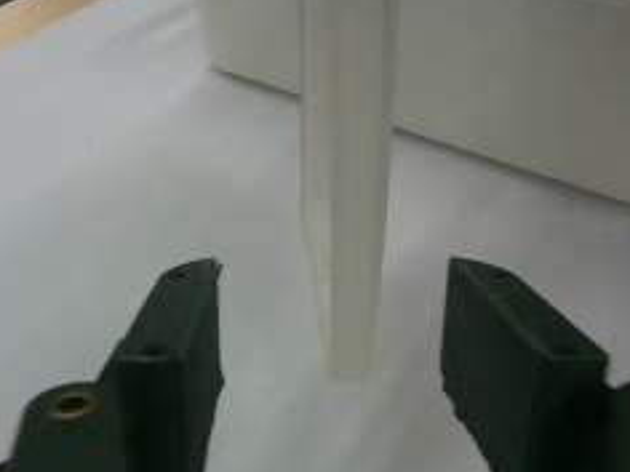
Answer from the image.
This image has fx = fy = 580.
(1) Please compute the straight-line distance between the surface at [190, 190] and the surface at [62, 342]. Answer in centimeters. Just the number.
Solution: 9.9
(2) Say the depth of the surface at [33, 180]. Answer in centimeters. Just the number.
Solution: 28.8
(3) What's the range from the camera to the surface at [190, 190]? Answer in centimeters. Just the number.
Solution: 28.7
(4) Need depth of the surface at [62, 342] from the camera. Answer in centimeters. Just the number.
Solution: 22.1
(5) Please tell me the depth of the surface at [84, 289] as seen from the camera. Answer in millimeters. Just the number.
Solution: 240
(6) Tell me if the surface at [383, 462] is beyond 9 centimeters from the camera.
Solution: yes
